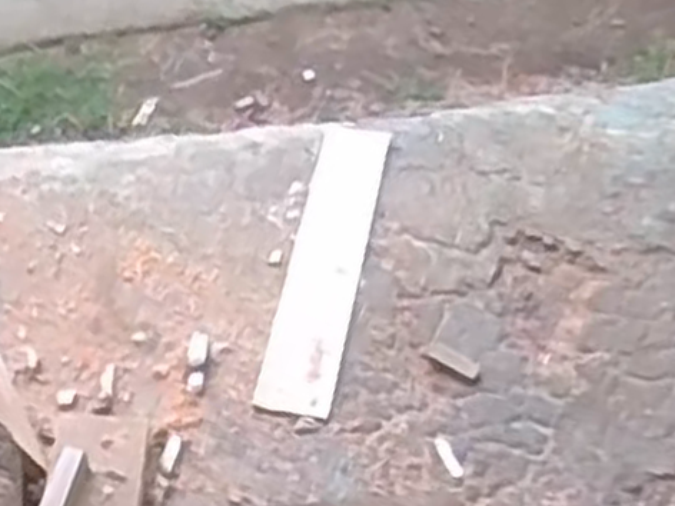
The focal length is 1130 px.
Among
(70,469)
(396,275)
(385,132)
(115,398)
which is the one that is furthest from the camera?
(385,132)

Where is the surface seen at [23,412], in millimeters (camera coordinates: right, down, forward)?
(-420, 213, 1482)

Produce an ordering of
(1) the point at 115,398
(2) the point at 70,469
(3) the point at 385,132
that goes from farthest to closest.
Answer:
(3) the point at 385,132
(1) the point at 115,398
(2) the point at 70,469

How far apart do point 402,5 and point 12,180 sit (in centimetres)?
90.4

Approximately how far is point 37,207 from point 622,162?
0.967 metres

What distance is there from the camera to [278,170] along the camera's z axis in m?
1.888

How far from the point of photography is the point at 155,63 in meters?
2.244

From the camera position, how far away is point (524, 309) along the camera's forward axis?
1731 mm

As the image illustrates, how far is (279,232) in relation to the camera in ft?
5.954

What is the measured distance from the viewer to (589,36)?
2398mm

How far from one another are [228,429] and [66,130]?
0.849 meters

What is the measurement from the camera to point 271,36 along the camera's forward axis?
2308 millimetres

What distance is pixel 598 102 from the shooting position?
6.883ft

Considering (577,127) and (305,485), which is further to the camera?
(577,127)

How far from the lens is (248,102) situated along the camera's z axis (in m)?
2.214

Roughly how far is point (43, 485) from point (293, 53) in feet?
3.780

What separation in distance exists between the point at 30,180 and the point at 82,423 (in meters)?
0.569

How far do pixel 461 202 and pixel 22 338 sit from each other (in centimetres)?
73.0

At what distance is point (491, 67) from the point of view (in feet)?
7.559

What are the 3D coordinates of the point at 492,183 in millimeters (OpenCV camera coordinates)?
(255, -113, 1908)

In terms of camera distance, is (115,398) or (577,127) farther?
(577,127)

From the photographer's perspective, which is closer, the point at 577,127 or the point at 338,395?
the point at 338,395

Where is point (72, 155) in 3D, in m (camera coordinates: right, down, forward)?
(-0.463, -0.171, 1.968)
